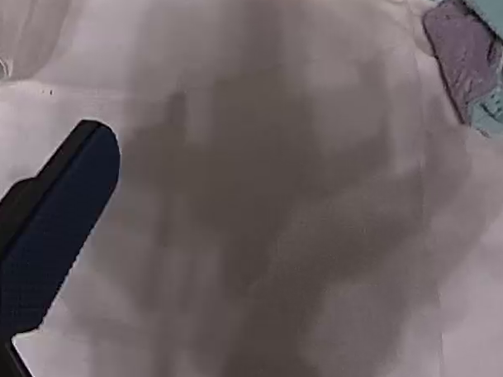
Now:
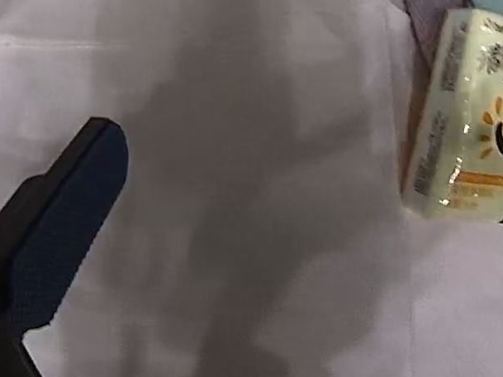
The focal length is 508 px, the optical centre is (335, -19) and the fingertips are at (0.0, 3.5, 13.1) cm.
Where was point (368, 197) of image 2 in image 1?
[396, 229]
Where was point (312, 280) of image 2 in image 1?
[339, 304]
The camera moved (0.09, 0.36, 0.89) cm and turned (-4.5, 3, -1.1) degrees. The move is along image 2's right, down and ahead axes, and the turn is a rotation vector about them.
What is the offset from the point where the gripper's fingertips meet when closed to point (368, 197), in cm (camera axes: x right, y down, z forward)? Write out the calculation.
Match in image 1: (396, 229)
Lens distortion: too large to triangulate
Depth by eye ≈ 16.6 cm
Right of the camera ≈ 1.2 cm
Down from the camera ≈ 7.5 cm
From the fingertips = (right, down, depth) − fingertips = (1.2, 7.5, 16.6) − (0.0, 3.5, 13.1) = (1.2, 4.0, 3.5) cm
Between the fingers? no
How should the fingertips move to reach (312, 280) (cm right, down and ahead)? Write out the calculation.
Match in image 1: (339, 304)
Lens distortion: too large to triangulate
Depth by eye ≈ 14.5 cm
Right of the camera ≈ -0.7 cm
Down from the camera ≈ 9.7 cm
From the fingertips = (right, down, depth) − fingertips = (-0.7, 9.7, 14.5) − (0.0, 3.5, 13.1) = (-0.7, 6.2, 1.4) cm
Between the fingers? no
